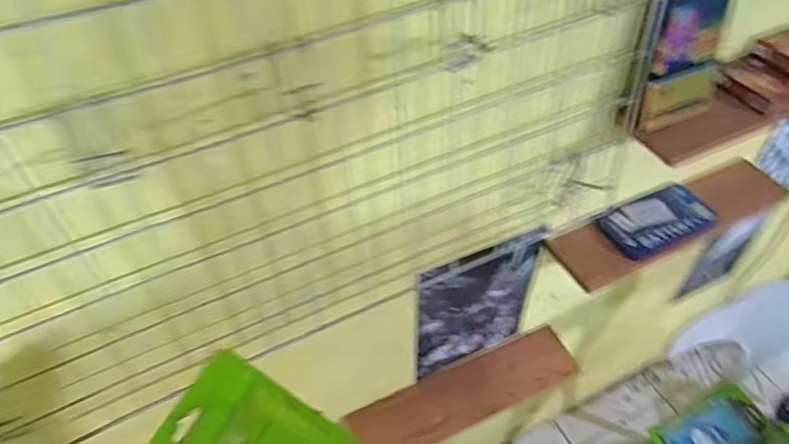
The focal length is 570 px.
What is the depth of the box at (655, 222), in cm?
83.3
